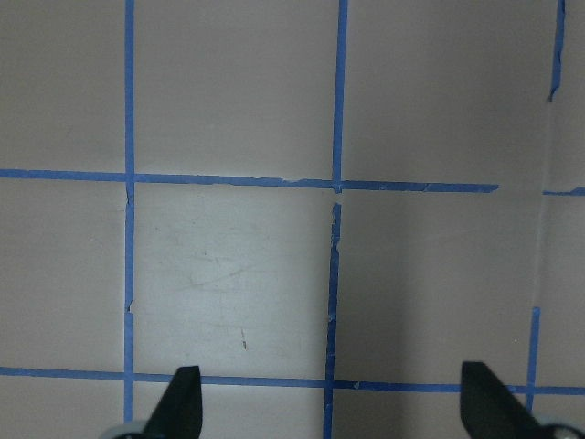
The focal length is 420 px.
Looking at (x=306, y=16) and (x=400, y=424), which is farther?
(x=400, y=424)

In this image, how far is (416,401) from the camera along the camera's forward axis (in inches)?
20.19

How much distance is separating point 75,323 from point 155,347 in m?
0.101

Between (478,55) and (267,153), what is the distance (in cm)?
26.4

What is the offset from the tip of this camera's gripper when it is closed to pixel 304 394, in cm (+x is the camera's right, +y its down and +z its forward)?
(-0.1, 15.2, 35.3)

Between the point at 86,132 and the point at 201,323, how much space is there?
260mm

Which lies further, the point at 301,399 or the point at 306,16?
the point at 301,399

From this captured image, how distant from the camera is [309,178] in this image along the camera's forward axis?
492 millimetres

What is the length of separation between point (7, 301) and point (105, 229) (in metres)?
0.150

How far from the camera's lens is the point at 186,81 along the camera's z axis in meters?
0.485

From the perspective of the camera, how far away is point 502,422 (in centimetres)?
11.5

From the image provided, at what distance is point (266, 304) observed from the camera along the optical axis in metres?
0.505

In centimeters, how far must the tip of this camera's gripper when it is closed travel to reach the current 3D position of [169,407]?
6.4

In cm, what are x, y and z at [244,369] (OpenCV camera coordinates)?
(-6.1, 17.9, 51.1)

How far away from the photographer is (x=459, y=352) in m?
0.507

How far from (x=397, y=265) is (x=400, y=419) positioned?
18.9cm

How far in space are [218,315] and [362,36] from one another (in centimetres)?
36.3

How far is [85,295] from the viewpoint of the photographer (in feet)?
1.657

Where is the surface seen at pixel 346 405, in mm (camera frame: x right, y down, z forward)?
(63, 223, 513)

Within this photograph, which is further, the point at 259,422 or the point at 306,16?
the point at 259,422

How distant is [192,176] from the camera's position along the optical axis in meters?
0.493

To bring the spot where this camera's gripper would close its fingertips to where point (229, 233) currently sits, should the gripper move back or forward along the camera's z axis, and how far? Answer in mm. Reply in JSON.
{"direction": "forward", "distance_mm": 338}

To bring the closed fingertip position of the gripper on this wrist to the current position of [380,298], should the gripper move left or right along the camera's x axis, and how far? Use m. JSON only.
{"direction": "right", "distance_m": 0.089}

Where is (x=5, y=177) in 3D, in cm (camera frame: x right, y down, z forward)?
(-34.0, -5.1, 49.5)

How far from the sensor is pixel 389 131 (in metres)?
0.487
